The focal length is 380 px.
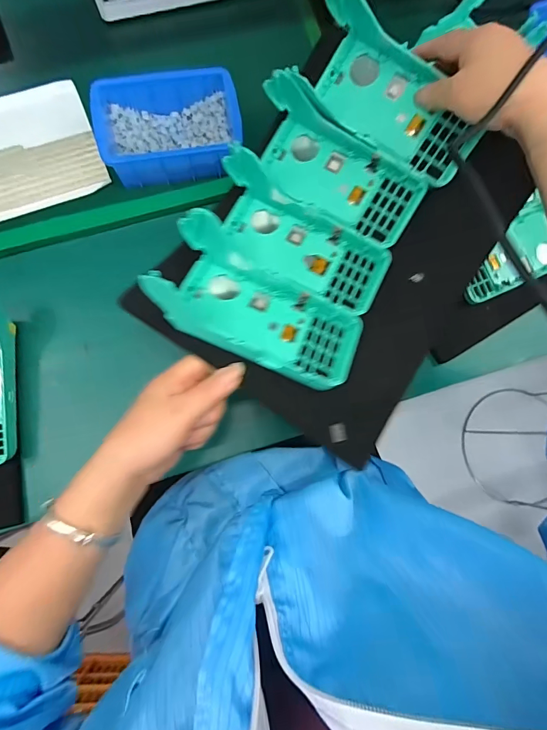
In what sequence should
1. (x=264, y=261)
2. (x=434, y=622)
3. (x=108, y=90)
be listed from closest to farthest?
(x=434, y=622), (x=264, y=261), (x=108, y=90)

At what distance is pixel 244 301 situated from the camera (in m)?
0.336

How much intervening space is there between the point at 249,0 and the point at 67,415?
1.915ft

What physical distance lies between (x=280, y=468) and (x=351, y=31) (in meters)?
0.432

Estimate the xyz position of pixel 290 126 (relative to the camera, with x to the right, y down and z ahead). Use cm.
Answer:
(1.7, -23.5, 37.3)

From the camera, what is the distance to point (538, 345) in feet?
1.372

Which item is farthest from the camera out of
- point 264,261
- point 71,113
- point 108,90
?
point 71,113

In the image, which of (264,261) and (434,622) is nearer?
(434,622)

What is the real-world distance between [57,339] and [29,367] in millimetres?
42

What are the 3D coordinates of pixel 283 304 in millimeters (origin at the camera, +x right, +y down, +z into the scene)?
(9, -54, 341)

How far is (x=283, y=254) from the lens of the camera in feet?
1.175

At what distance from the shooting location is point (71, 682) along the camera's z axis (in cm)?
27.5

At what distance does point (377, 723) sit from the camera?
0.148 m

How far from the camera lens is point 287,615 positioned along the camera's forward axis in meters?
0.213

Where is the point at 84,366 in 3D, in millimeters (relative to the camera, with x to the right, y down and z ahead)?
(-218, 2, 439)

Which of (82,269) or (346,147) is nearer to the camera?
(346,147)

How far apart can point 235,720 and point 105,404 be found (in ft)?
1.153

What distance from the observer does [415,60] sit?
336 mm

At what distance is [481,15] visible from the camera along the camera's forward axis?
56.4 centimetres

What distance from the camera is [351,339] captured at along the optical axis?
0.331m

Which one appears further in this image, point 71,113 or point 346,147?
point 71,113

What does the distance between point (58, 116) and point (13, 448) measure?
38.9 cm

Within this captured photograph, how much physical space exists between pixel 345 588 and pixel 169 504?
27.2cm
